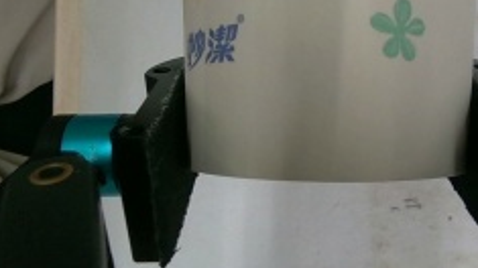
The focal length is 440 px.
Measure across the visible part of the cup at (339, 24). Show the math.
Actual size ≈ 4.7 cm
Endpoints: (186, 24), (472, 24)
Size in pixels = 472 - 186 = 286 px
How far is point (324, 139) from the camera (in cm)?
6.2
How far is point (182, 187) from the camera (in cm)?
8.9
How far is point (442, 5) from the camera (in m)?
0.07
